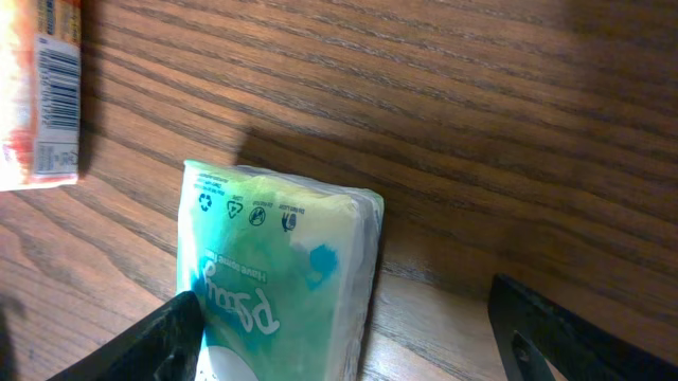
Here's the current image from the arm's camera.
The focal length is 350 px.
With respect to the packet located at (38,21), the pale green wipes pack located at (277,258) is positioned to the right in the frame.
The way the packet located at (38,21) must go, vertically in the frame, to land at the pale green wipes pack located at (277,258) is down.
